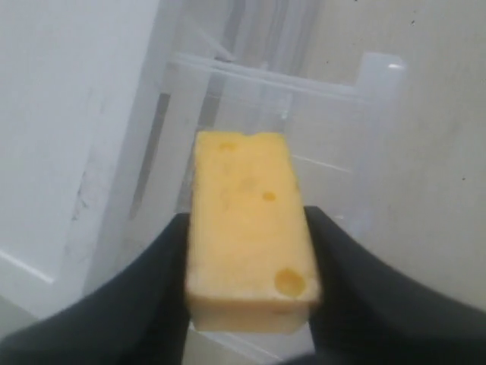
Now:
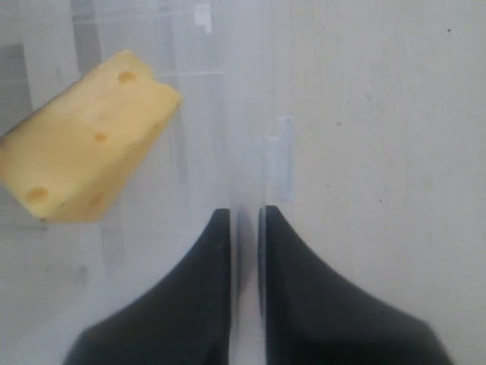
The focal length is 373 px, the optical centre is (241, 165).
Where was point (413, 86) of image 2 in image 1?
[424, 211]
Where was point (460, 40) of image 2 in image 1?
[470, 191]
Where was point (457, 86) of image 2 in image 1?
[457, 224]
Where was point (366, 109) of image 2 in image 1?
[382, 214]
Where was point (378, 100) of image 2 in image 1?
[393, 212]
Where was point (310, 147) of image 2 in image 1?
hidden
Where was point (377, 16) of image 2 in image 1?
[413, 150]
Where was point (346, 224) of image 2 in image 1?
hidden
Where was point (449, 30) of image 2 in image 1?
[464, 181]
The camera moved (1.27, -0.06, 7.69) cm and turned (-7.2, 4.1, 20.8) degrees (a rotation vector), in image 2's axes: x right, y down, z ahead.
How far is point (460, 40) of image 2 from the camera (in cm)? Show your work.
In image 1: (470, 191)
Lens distortion: small
Without the rotation = (470, 191) rotated by (7.2, -4.1, -20.8) degrees = (424, 69)
Parallax in x = 424 − 460 = -36 px
Pixels from centre = 424 − 241 = 183 px
Depth = (focal length × move right − pixels from centre × move ahead) ÷ parallax = (373 × 1.27 − 183 × 7.69) ÷ (-36) = (473.71 − 1407.27) ÷ (-36) = -933.56 ÷ (-36) = 25.9 cm
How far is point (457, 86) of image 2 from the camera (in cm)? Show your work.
In image 1: (457, 224)
Lens distortion: small
Without the rotation = (457, 224) rotated by (7.2, -4.1, -20.8) degrees = (422, 104)
Parallax in x = 422 − 457 = -35 px
Pixels from centre = 422 − 241 = 181 px
Depth = (focal length × move right − pixels from centre × move ahead) ÷ parallax = (373 × 1.27 − 181 × 7.69) ÷ (-35) = (473.71 − 1391.89) ÷ (-35) = -918.18 ÷ (-35) = 26.2 cm
